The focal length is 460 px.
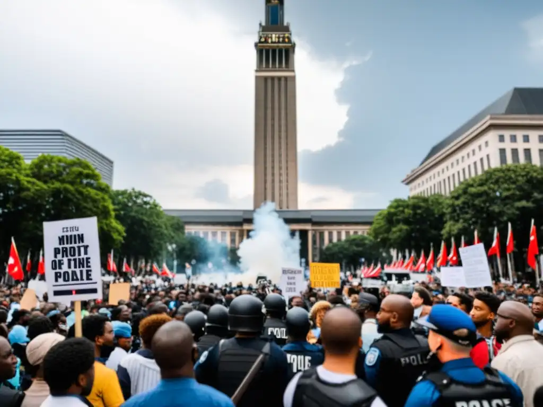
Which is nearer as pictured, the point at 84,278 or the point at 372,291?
the point at 84,278

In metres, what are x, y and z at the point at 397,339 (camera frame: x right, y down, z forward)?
(1.06, 1.15, 3.93)

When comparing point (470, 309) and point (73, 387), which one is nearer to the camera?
point (73, 387)

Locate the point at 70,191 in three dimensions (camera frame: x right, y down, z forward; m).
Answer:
(-18.01, -1.07, 41.59)

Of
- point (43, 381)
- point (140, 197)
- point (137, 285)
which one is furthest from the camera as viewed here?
point (140, 197)

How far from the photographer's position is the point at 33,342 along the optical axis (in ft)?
12.6

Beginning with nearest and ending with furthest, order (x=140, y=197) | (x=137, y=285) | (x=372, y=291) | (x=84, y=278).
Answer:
(x=84, y=278) → (x=372, y=291) → (x=137, y=285) → (x=140, y=197)

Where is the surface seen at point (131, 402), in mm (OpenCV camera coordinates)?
(-748, 1066, 2488)

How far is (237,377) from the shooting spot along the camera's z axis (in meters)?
3.57

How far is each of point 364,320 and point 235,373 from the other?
3246 mm

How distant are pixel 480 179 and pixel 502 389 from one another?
4991 centimetres

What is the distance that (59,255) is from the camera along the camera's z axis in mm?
6250

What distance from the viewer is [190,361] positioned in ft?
8.41

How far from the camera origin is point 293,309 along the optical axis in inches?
178

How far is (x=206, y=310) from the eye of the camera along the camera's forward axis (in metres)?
9.12

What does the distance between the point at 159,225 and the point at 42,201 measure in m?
26.9

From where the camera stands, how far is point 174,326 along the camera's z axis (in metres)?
2.64

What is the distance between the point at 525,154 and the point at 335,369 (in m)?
79.8

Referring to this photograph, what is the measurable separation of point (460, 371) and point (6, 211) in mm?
42301

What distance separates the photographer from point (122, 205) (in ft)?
206

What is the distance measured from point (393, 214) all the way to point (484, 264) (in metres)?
59.2

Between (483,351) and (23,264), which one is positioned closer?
(483,351)

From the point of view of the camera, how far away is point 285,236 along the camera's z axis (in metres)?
68.6
